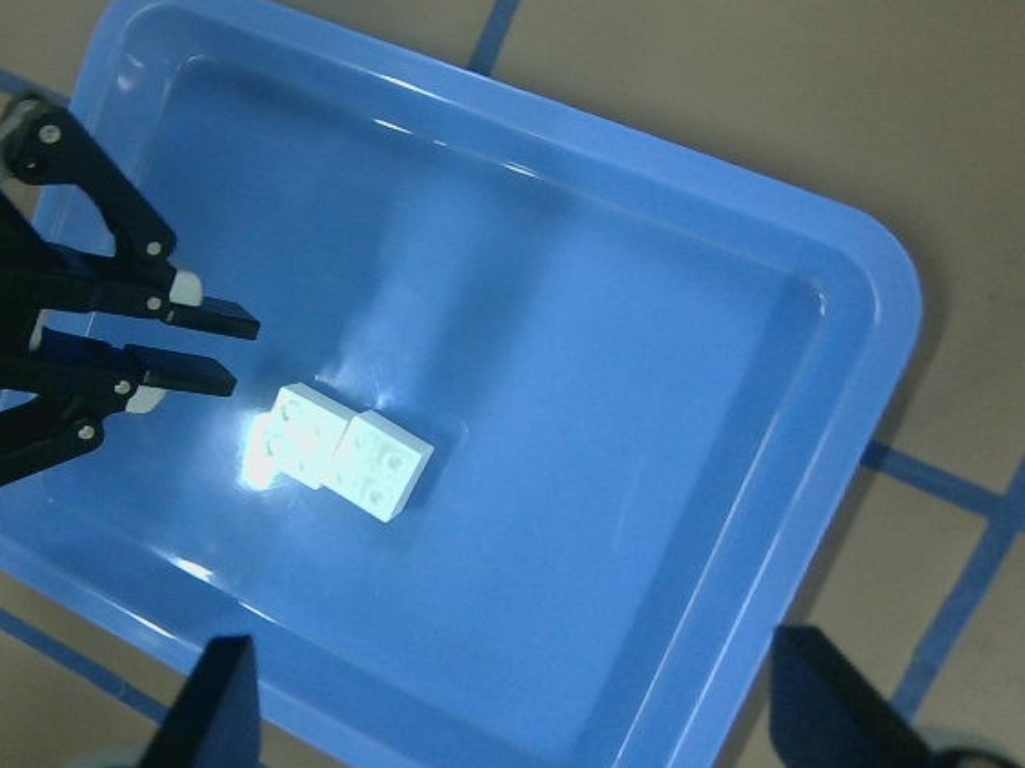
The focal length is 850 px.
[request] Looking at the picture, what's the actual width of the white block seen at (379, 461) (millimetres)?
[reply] 33 millimeters
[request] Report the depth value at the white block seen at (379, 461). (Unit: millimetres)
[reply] 333 millimeters
